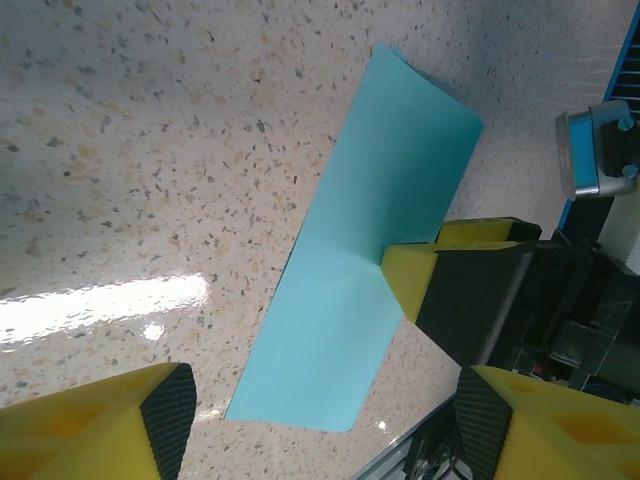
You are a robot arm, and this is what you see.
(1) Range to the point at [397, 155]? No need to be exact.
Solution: 21 cm
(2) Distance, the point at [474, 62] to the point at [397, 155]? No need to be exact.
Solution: 10 cm
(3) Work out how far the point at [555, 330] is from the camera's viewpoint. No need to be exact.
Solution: 16 cm
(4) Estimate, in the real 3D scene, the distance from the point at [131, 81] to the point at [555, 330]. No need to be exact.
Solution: 18 cm
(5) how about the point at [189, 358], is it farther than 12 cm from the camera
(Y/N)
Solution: Y
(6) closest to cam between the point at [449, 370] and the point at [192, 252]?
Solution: the point at [192, 252]
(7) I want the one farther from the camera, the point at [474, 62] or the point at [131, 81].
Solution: the point at [474, 62]
